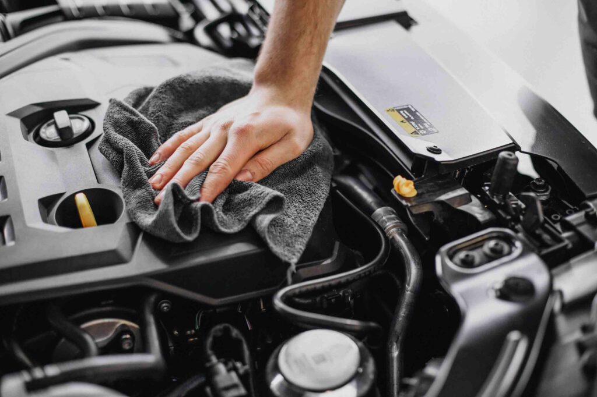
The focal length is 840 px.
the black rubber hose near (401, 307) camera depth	96.3 cm
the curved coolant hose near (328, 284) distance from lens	95.6 cm
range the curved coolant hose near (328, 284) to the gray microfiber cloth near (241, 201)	14.4 cm
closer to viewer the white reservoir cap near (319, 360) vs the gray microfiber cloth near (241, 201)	the white reservoir cap
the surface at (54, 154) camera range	108.5 cm
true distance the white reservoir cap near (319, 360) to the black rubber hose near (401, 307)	15.1 cm
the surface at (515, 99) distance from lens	117.3 cm
